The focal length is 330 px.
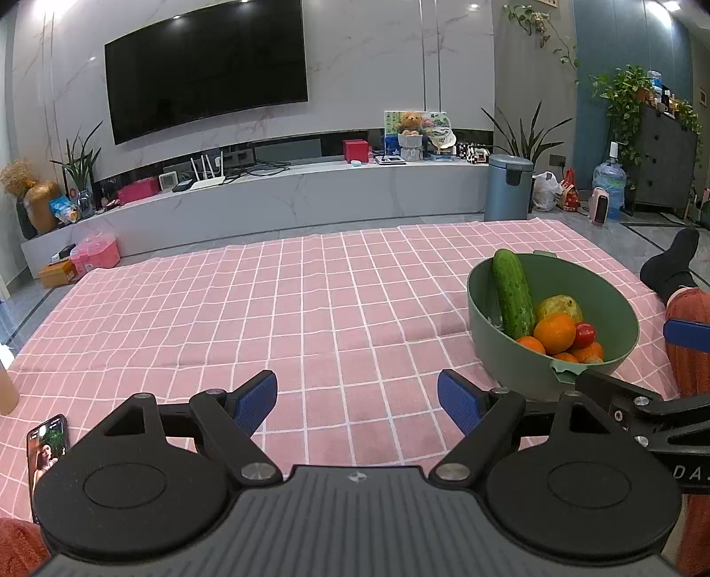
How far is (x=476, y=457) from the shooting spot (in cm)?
6.7

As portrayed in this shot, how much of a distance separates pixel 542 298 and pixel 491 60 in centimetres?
202.7

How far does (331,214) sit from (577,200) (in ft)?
5.735

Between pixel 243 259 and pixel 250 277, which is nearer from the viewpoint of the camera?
pixel 250 277

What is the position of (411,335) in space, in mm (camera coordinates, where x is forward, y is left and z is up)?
(377, -63, -44)

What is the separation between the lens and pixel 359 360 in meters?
0.349

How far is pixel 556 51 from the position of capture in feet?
4.952

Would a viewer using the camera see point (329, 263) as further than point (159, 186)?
No

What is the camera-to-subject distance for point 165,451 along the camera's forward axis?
61 millimetres

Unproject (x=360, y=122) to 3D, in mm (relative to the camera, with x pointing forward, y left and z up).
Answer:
(1753, -28, 1029)

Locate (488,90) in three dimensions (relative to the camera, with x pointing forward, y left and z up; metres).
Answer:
(1.687, -0.847, 1.322)

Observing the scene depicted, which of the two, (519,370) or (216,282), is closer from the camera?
(519,370)

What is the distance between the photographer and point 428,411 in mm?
288

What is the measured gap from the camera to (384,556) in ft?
0.125

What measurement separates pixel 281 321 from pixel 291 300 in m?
0.048

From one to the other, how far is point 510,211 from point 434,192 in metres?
0.456

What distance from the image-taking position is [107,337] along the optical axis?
0.395 m

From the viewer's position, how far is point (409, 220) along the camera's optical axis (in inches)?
71.75

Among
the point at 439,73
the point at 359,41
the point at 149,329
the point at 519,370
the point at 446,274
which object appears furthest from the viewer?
the point at 439,73

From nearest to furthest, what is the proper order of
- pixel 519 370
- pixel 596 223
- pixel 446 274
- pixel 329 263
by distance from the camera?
1. pixel 519 370
2. pixel 446 274
3. pixel 329 263
4. pixel 596 223

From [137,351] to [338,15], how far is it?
1923 millimetres

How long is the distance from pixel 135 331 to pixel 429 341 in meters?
0.412

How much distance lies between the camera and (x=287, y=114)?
5.451ft
